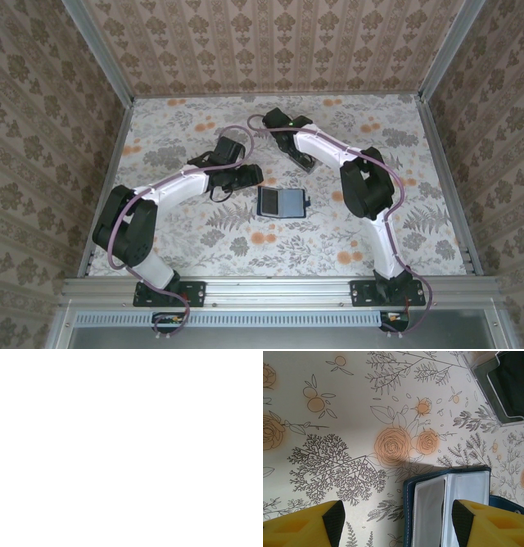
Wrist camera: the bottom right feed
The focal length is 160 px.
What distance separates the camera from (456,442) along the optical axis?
19.6 centimetres

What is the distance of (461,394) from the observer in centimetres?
19.2

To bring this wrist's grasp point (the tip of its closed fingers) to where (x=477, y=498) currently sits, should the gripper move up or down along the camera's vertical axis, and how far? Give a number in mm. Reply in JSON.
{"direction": "down", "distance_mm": 32}

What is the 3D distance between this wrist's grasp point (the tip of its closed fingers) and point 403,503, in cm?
7.8

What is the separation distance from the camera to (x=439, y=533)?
0.186 metres

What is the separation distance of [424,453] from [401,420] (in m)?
0.045

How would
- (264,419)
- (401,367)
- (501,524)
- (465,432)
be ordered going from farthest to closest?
1. (465,432)
2. (401,367)
3. (264,419)
4. (501,524)

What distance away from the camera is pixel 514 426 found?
244 millimetres

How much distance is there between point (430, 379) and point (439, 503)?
138mm

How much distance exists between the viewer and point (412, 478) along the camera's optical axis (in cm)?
16.8

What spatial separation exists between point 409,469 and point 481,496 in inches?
4.66

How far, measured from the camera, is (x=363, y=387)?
0.143 m

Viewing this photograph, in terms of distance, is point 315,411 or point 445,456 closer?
point 315,411

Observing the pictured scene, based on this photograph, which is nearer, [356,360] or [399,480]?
[356,360]

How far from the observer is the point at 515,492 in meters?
0.262

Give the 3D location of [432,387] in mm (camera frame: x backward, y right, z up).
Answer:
(-174, 41, 67)

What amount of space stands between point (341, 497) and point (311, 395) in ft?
0.296

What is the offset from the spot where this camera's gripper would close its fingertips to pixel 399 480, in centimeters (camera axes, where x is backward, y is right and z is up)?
(-7.3, 0.3, 0.1)

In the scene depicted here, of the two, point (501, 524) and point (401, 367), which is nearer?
point (501, 524)

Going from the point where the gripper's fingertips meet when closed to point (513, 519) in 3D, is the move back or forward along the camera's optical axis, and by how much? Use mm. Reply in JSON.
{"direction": "back", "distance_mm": 28}

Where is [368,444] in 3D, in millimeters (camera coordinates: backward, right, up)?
(-149, -25, 5)

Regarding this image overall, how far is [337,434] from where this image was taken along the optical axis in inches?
5.39

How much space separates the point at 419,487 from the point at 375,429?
74 millimetres

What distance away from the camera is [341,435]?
0.454 feet

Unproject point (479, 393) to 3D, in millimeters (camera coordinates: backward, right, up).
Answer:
(-206, 111, 73)

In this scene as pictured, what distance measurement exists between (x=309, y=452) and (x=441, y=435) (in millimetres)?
138

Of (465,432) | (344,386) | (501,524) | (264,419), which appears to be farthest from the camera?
(465,432)
